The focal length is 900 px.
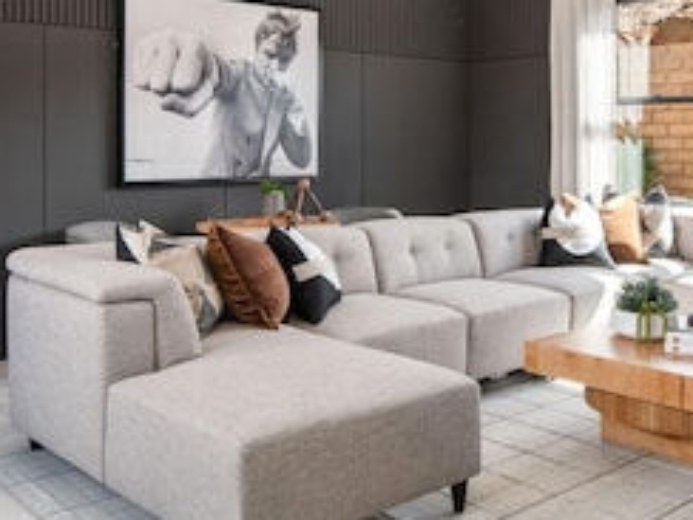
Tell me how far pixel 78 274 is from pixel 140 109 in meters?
2.62

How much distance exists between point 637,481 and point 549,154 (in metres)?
3.91

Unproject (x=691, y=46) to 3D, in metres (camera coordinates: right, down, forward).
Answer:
(2.40, -1.48, 5.95)

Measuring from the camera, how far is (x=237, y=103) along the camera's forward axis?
5923 millimetres

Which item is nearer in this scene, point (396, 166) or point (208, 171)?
point (208, 171)

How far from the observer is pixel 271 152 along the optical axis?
6120 mm

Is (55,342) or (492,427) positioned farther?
(492,427)

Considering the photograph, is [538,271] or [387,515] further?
[538,271]

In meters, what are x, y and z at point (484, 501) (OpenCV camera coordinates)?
(0.47, 0.79, 3.10)

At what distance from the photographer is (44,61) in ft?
17.1

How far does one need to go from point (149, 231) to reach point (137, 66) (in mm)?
2109

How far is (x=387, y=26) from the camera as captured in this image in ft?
22.3

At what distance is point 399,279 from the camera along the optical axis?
4687mm

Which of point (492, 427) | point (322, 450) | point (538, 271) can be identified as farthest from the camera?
point (538, 271)

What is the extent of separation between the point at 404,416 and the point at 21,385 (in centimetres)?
162

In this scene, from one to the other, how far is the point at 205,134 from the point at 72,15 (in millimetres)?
1079

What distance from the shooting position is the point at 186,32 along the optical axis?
5.68m

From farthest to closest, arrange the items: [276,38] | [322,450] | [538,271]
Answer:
1. [276,38]
2. [538,271]
3. [322,450]

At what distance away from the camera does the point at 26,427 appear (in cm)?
358

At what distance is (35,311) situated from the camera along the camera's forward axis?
3.39 metres

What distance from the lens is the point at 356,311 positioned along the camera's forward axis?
4.05m

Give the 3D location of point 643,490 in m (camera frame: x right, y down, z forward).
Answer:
(1.03, 0.78, 3.15)

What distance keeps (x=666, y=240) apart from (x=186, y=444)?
3867mm
